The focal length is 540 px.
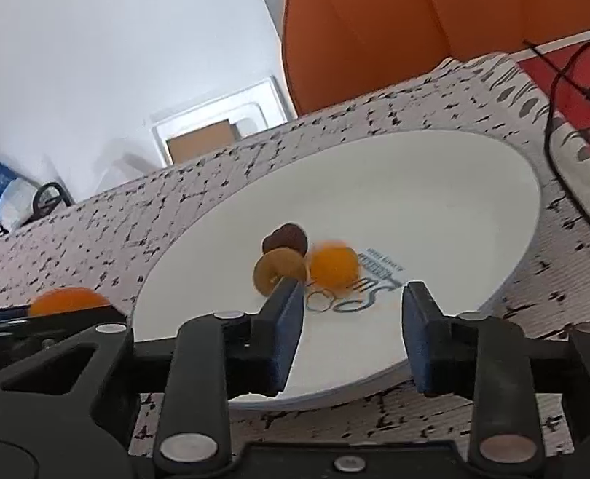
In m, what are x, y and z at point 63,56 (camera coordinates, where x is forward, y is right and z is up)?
(1.733, -0.840, 0.618)

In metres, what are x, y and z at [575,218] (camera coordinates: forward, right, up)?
(0.237, 0.134, 0.007)

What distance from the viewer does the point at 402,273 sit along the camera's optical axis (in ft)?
0.862

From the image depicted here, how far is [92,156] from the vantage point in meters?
1.921

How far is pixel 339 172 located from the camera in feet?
1.079

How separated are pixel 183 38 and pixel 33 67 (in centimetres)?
60.1

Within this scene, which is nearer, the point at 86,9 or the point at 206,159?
the point at 206,159

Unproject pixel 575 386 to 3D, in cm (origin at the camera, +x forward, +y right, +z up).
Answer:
(7.6, 4.3, -2.5)

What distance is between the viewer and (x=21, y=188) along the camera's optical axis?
188.6 cm

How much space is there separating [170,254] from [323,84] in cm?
45.7

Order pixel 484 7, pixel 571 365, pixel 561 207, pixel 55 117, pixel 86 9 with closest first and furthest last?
1. pixel 571 365
2. pixel 561 207
3. pixel 484 7
4. pixel 86 9
5. pixel 55 117

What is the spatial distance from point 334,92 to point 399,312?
1.688ft

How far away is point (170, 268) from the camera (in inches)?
11.85

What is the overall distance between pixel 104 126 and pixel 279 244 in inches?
68.93

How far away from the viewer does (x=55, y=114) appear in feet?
6.058

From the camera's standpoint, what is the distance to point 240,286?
303mm

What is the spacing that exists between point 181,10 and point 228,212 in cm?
151.8

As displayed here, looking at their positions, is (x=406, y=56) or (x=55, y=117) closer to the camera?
(x=406, y=56)

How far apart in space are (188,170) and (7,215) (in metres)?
1.577

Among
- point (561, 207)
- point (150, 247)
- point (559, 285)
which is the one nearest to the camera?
point (559, 285)

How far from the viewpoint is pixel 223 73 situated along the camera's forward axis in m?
1.729

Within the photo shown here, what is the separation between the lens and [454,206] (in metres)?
0.274

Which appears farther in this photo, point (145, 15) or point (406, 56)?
point (145, 15)
